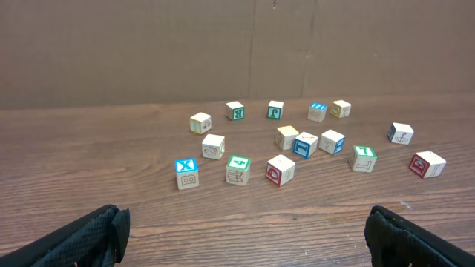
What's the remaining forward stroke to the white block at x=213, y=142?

around 28.3 centimetres

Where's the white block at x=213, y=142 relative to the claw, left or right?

left

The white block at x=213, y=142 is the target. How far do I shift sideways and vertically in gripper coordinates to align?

4.1 centimetres to the left and 11.5 centimetres down

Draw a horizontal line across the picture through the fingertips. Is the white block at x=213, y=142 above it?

yes

